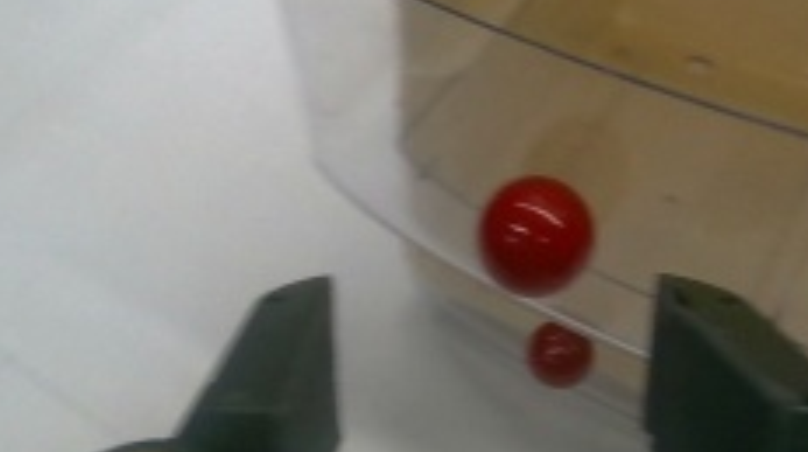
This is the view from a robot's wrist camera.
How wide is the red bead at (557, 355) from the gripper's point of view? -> 1.6 cm
